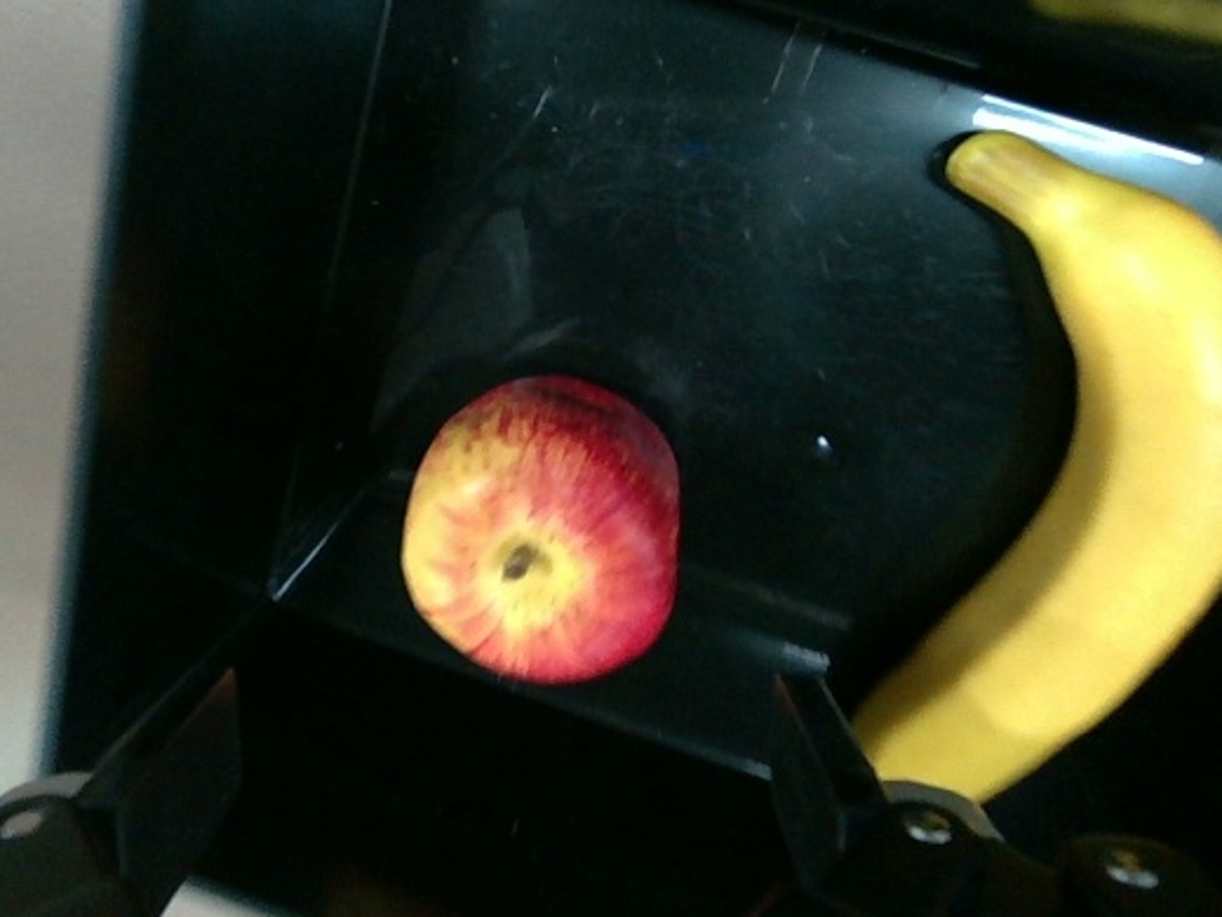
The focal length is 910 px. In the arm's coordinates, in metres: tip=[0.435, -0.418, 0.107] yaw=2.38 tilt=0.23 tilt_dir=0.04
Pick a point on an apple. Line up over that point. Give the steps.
Apple: pixel (541, 530)
Where the gripper would land: (549, 597)
Gap right in the picture: about -0.001 m
Gap up in the picture: about 0.016 m
Picture right, in the arm's axes = (cos(yaw), sin(yaw)) = (cos(2.38), sin(2.38)) = (-0.724, 0.690)
Picture up, in the arm's axes = (-sin(yaw), cos(yaw)) = (-0.690, -0.724)
Move = gap right * picture right + gap up * picture up = -0.001 * (-0.724, 0.690) + 0.016 * (-0.690, -0.724) = (-0.010, -0.012) m
New position = tip + move = (0.435, -0.418) + (-0.010, -0.012) = (0.425, -0.430) m
Distance to move = sqrt((-0.010)^2 + (-0.012)^2) = 0.016 m
Lined up already (within 0.02 m)? 0.016 < 0.02, so yes
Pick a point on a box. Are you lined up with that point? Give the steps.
Box: pixel (276, 154)
Where the gripper would land: (549, 597)
Gap right in the picture: about -0.067 m
Gap up in the picture: about 0.099 m
Picture right, in the arm's axes = (cos(yaw), sin(yaw)) = (cos(2.38), sin(2.38)) = (-0.724, 0.690)
Picture up, in the arm's axes = (-sin(yaw), cos(yaw)) = (-0.690, -0.724)
Move = gap right * picture right + gap up * picture up = -0.067 * (-0.724, 0.690) + 0.099 * (-0.690, -0.724) = (-0.020, -0.118) m
New position = tip + move = (0.435, -0.418) + (-0.020, -0.118) = (0.415, -0.536) m
Distance to move = sqrt((-0.020)^2 + (-0.118)^2) = 0.120 m
Lined up (within 0.02 m)? 0.120 >= 0.02, so no
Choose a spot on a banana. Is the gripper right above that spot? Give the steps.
Banana: pixel (1133, 459)
Where the gripper would land: (549, 597)
Gap right in the picture: about 0.134 m
Gap up in the picture: about 0.026 m
Picture right, in the arm's axes = (cos(yaw), sin(yaw)) = (cos(2.38), sin(2.38)) = (-0.724, 0.690)
Picture up, in the arm's axes = (-sin(yaw), cos(yaw)) = (-0.690, -0.724)
Move = gap right * picture right + gap up * picture up = 0.134 * (-0.724, 0.690) + 0.026 * (-0.690, -0.724) = (-0.115, 0.074) m
New position = tip + move = (0.435, -0.418) + (-0.115, 0.074) = (0.320, -0.344) m
Distance to move = sqrt((-0.115)^2 + 0.074^2) = 0.137 m
Lined up (within 0.02 m)? 0.137 >= 0.02, so no
